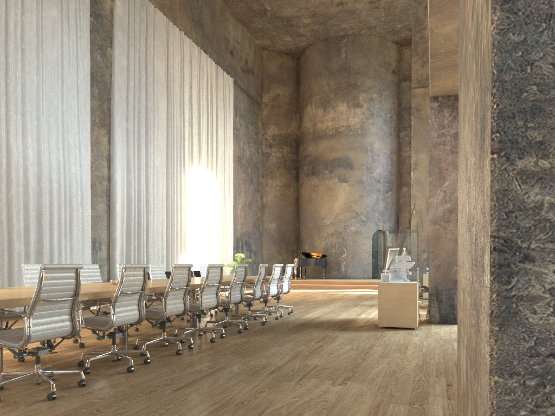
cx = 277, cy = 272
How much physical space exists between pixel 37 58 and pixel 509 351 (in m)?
11.6

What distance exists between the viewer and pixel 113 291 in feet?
15.2

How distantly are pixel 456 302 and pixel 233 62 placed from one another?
16.0 metres

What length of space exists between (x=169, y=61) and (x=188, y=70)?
4.29 feet

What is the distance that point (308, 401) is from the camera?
139 inches

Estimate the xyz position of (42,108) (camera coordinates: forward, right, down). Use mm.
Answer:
(9995, -4942, -3450)

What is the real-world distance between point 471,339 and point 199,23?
61.5ft

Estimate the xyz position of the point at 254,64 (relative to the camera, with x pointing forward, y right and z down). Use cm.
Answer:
(2243, -108, -979)

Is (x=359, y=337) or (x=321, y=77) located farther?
(x=321, y=77)

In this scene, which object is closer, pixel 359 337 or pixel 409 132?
pixel 359 337

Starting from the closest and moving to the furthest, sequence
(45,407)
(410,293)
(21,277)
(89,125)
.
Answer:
1. (45,407)
2. (410,293)
3. (21,277)
4. (89,125)

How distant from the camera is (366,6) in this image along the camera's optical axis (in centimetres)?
1949

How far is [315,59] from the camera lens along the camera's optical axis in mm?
22703

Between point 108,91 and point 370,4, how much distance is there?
487 inches

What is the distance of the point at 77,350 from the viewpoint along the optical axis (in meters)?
5.65

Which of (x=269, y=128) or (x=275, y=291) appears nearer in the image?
(x=275, y=291)

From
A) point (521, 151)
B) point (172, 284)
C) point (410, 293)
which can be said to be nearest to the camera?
point (521, 151)

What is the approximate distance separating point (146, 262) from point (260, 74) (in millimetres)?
13602

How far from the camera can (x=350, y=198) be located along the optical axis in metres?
22.0

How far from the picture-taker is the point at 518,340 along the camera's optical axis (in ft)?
2.52

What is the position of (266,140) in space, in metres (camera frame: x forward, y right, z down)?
(23.52, -0.55, -6.54)

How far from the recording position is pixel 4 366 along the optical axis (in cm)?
475

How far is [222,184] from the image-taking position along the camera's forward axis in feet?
61.4
